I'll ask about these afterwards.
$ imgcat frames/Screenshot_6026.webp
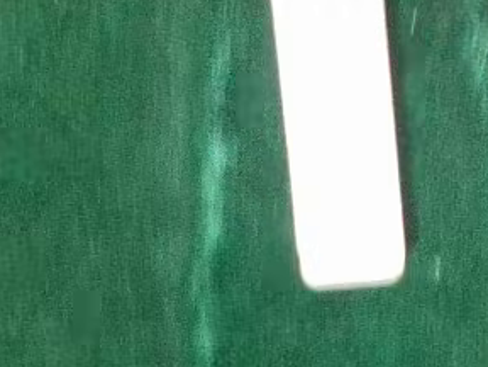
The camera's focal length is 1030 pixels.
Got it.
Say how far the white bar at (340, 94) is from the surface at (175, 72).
5.8 cm
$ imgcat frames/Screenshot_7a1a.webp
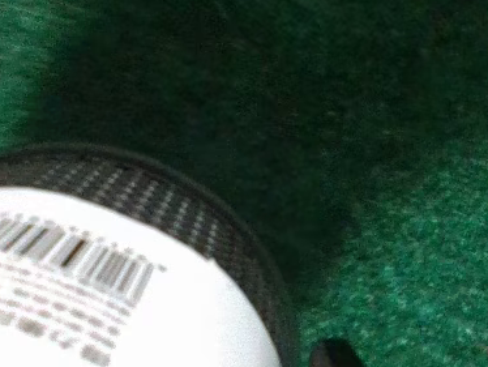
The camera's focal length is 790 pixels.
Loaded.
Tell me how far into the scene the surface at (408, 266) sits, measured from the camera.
18.5 cm
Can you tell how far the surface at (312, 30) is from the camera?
17.2 cm
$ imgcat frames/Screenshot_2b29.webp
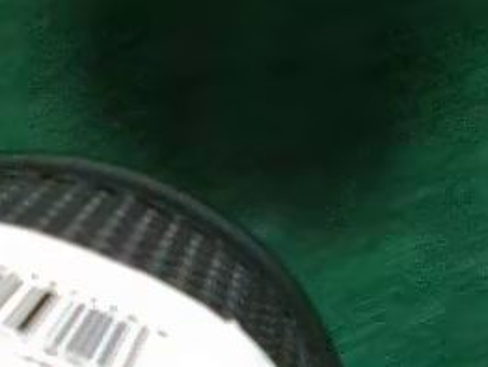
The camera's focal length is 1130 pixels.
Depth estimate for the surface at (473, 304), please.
21.8 cm
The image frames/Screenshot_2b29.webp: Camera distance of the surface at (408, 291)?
22.0 cm
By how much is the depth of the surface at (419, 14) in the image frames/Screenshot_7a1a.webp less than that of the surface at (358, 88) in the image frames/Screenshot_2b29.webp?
4.2 cm
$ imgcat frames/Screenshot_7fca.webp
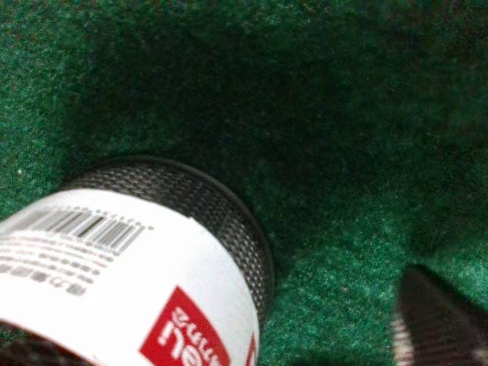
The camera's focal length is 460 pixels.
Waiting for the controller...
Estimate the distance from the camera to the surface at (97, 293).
7.9 cm
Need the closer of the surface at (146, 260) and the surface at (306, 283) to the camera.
the surface at (146, 260)
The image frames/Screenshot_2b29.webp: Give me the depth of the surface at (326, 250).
22.0 cm
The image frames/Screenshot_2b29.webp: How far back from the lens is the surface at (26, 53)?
21.9 cm
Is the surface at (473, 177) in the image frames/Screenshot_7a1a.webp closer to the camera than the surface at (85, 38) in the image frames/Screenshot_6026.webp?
yes
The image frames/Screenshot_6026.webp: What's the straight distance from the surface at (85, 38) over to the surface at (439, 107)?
12.5 cm
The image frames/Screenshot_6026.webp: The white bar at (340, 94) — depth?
35.2 cm
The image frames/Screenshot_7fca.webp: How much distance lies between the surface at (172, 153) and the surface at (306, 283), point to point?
6.1 cm
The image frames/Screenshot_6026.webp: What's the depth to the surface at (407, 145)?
35.9 cm
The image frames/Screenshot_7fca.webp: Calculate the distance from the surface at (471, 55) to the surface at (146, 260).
10.0 cm
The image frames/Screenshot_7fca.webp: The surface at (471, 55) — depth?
12.5 cm
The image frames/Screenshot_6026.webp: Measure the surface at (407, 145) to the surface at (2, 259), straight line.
15.0 cm
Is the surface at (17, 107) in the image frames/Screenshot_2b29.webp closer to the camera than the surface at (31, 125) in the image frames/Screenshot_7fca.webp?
no
